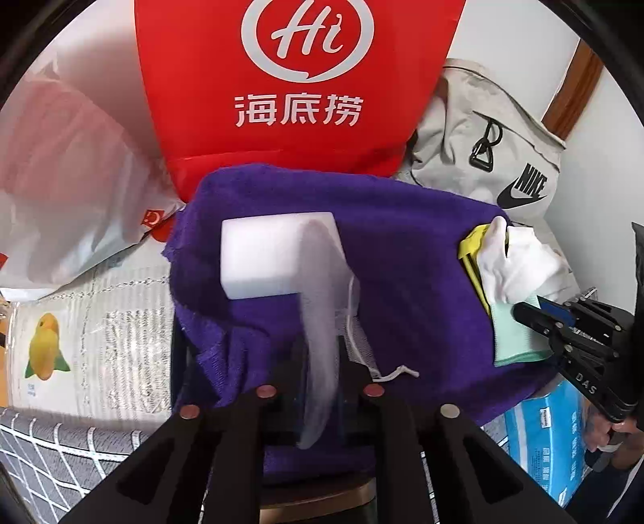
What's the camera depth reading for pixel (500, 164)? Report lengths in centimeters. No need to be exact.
20 centimeters
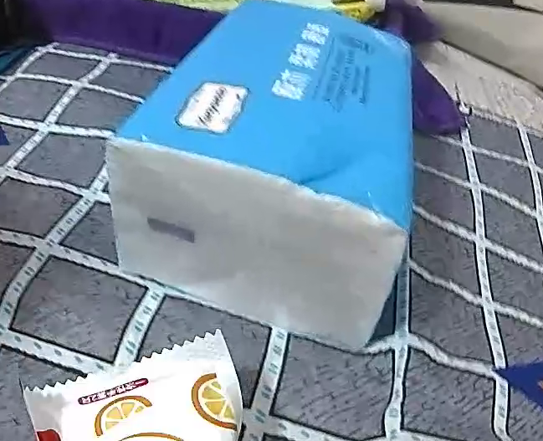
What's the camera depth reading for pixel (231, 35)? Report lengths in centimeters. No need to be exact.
20 centimeters
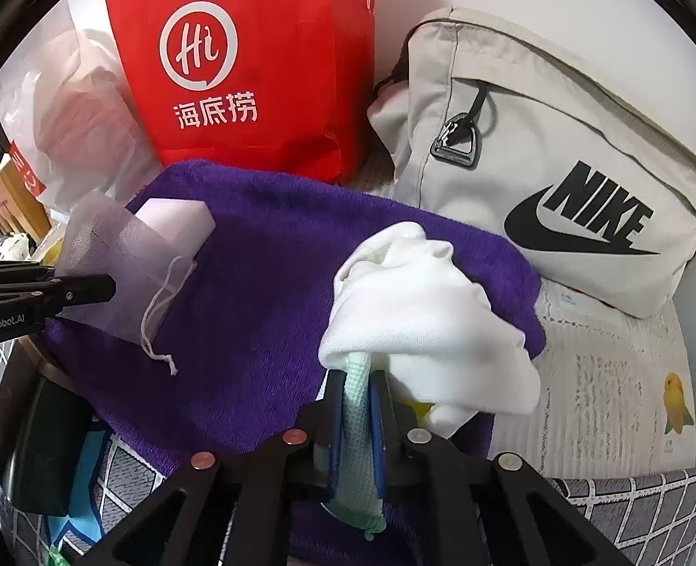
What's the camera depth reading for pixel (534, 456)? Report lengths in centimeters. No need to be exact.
13 centimeters
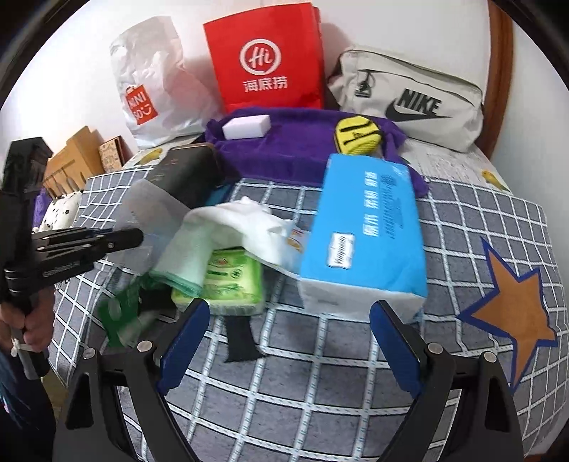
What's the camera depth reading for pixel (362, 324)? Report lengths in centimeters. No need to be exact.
16 centimeters
